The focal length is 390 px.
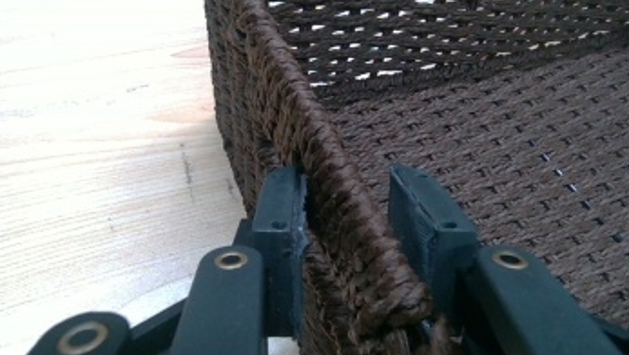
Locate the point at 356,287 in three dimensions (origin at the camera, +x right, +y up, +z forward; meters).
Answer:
(0.009, -0.023, 0.082)

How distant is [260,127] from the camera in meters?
0.148

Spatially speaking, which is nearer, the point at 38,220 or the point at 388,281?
the point at 388,281

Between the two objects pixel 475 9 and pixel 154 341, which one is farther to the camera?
pixel 475 9

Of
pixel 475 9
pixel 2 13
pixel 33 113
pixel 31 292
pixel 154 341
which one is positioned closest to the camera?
pixel 154 341

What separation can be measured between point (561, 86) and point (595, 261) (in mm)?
139

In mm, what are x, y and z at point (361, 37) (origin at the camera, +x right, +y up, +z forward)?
(28, 83, 234)

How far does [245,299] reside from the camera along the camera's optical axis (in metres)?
0.061

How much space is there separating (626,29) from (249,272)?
1.276ft

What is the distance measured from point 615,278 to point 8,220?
0.309m

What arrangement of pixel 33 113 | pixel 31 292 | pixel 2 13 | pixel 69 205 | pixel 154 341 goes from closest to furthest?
pixel 154 341
pixel 31 292
pixel 69 205
pixel 33 113
pixel 2 13

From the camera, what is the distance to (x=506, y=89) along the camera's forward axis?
277 mm

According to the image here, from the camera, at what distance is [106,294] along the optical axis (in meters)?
0.180

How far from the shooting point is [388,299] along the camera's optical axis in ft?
0.231

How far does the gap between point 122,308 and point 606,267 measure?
240 millimetres

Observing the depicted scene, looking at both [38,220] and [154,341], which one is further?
[38,220]

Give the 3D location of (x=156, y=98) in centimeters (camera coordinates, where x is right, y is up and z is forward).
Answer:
(-10.2, 5.1, 25.1)

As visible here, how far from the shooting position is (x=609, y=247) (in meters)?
0.213

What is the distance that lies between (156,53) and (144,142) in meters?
0.081

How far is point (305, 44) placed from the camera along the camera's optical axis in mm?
222

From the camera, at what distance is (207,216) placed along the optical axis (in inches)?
8.19

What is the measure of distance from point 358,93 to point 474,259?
0.195 meters

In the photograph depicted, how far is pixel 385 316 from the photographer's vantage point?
0.232 feet
